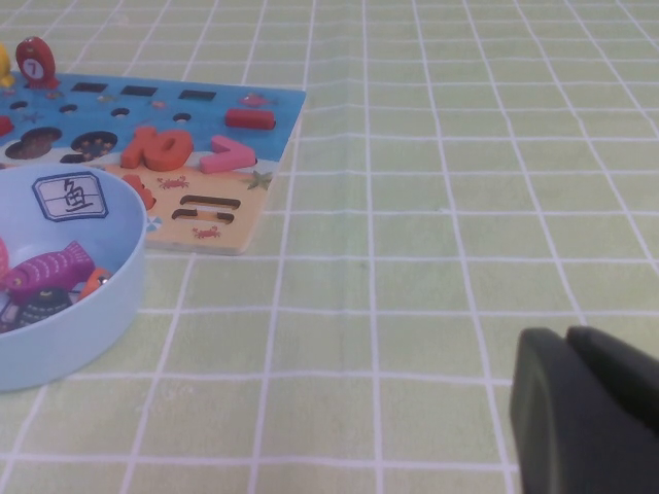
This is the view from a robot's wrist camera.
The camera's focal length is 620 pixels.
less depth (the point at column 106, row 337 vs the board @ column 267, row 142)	the point at column 106, row 337
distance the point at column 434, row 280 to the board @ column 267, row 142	0.162 m
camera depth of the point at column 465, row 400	0.260 m
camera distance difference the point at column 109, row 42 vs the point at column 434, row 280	0.230 m
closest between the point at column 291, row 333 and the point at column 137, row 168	the point at column 291, row 333
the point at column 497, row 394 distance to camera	0.263 m
